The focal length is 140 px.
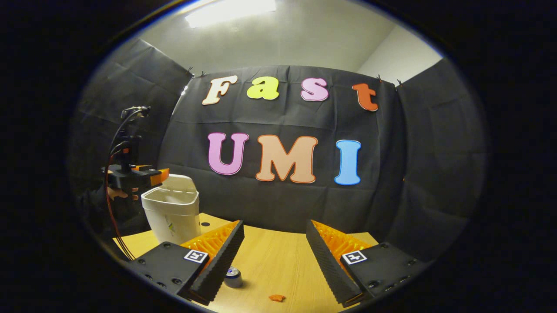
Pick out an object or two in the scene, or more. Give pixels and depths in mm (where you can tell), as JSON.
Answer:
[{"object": "small silver pop can", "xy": [233, 277]}, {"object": "white plastic desktop garbage bin", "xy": [172, 213], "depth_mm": 348}, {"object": "orange crumpled paper scrap", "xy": [276, 298]}]

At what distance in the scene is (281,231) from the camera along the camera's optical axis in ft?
2.769

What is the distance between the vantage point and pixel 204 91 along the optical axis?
39.87 inches

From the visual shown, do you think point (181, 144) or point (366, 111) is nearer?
point (366, 111)

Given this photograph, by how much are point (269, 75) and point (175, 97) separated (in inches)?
37.21

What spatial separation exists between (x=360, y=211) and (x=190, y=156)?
4.222 feet

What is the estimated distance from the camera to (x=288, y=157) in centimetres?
84.7

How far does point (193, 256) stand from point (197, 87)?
1.570m

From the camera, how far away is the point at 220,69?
111.8 cm

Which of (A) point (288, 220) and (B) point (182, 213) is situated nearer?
(B) point (182, 213)

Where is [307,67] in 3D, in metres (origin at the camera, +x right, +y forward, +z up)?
(0.265, 0.876, 0.958)

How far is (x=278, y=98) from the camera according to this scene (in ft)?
2.913

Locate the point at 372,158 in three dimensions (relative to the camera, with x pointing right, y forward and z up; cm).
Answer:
(61.7, 76.2, 8.7)

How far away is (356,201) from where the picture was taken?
77.1 centimetres

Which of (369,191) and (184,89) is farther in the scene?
(184,89)

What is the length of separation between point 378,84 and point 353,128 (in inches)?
24.91

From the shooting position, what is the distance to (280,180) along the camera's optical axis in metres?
0.851

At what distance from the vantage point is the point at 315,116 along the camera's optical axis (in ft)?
2.739
